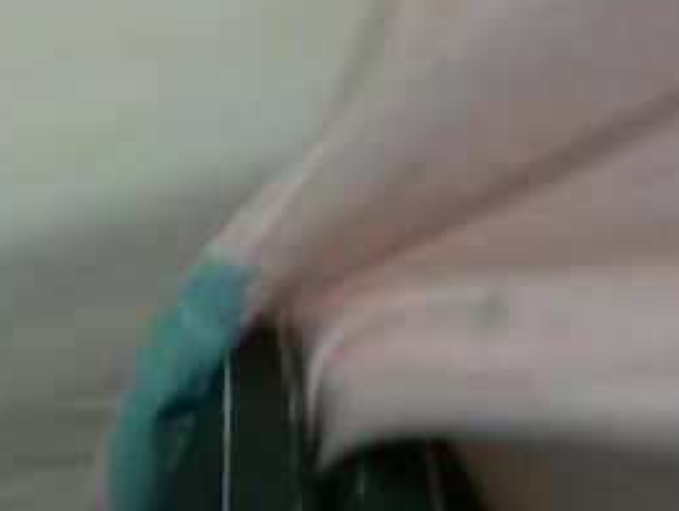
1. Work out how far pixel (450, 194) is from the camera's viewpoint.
9.4 cm.
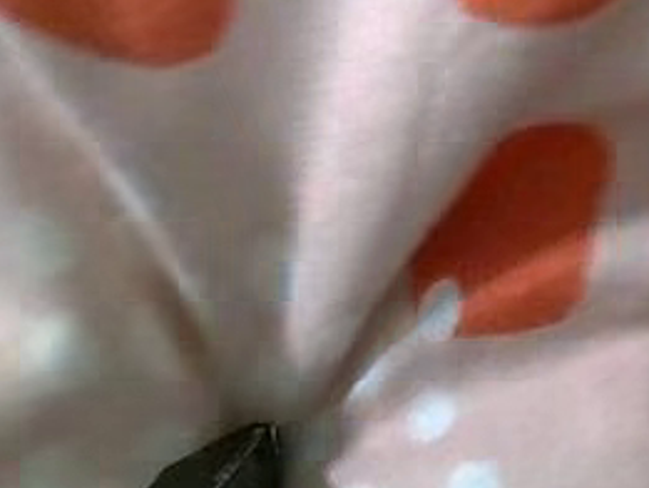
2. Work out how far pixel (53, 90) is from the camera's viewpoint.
9.9 cm.
